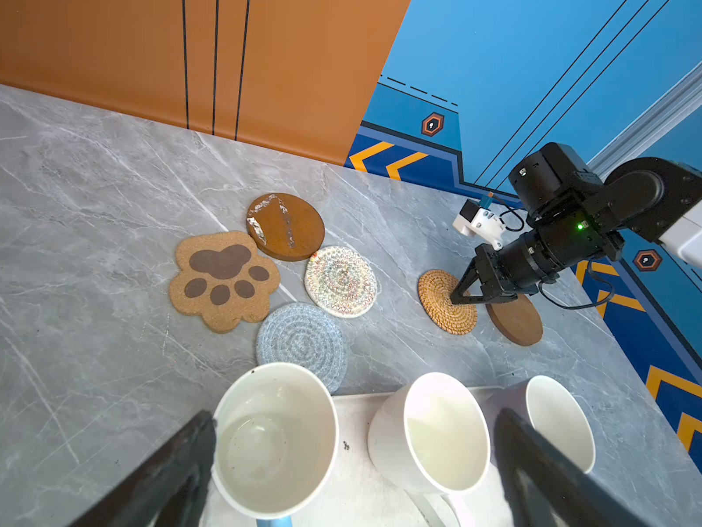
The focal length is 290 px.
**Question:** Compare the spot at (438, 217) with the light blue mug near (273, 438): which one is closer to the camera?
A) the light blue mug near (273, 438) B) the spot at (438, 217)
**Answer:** A)

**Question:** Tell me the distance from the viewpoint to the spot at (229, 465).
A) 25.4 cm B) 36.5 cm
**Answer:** A)

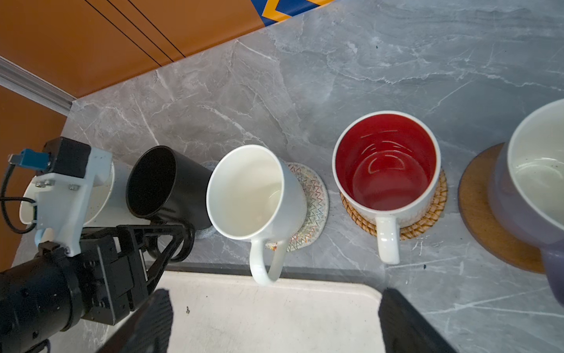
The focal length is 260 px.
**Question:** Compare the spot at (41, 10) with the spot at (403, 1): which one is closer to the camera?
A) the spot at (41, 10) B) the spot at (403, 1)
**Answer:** B)

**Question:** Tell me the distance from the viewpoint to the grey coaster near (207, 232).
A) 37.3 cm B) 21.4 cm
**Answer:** A)

